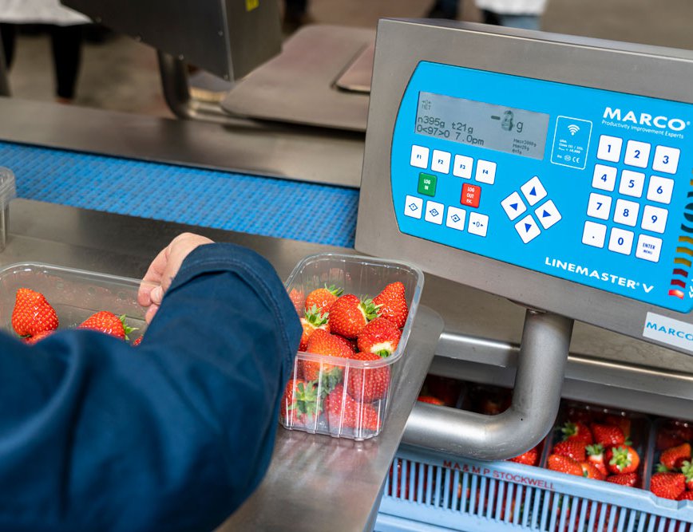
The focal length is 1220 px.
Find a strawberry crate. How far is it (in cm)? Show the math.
Position in the image: (339, 376)
Opposite edges: (331, 435), (363, 257)
Apparent size = √((363 - 331)² + (435 - 257)²) = 181 px
True size ≈ 15.2 cm
Depth = focal length × true size / apparent size = 1220 × 15.2 / 181 = 102.5 cm
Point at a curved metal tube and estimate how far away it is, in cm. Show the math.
Position in the image: (522, 408)
Opposite edges: (437, 450), (572, 332)
Apparent size = √((572 - 437)² + (450 - 332)²) = 179 px
True size ≈ 16.8 cm
Depth = focal length × true size / apparent size = 1220 × 16.8 / 179 = 114.5 cm
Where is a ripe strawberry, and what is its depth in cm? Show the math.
Position in the image: (328, 349)
Opposite edges: (322, 384), (328, 332)
Apparent size = √((328 - 322)² + (384 - 332)²) = 52 px
True size ≈ 4.4 cm
Depth = focal length × true size / apparent size = 1220 × 4.4 / 52 = 103.2 cm
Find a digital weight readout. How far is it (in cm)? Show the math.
Position in the image: (481, 125)
Opposite edges: (416, 112), (545, 138)
Apparent size = √((545 - 416)² + (138 - 112)²) = 132 px
True size ≈ 11.3 cm
Depth = focal length × true size / apparent size = 1220 × 11.3 / 132 = 104.4 cm
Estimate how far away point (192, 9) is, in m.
1.477
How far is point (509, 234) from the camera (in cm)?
106.7
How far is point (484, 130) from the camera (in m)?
1.050
